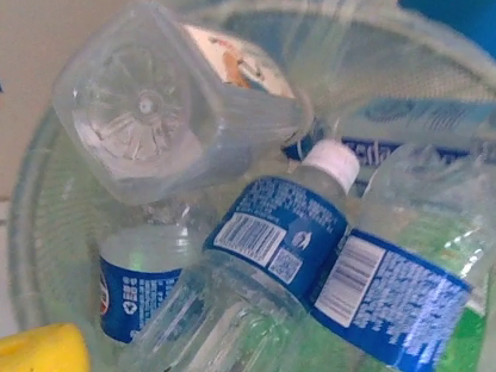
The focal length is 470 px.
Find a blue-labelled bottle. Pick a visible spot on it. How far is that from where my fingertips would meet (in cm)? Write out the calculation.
Where the fingertips would meet: at (320, 347), depth ≈ 9.4 cm
Blue-labelled bottle: at (221, 365), depth ≈ 18.4 cm
Forward = object depth - fingertip depth = 18.4 - 9.4 = 9.0 cm
Right of the fingertips ≈ -3.8 cm
Down from the fingertips ≈ 4.1 cm
Distance = √(forward² + right² + down²) = √(9.0² + (-3.8)² + 4.1²) = 10.6 cm
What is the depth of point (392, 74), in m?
0.30
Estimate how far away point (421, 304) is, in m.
0.18
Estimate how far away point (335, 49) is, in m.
0.29
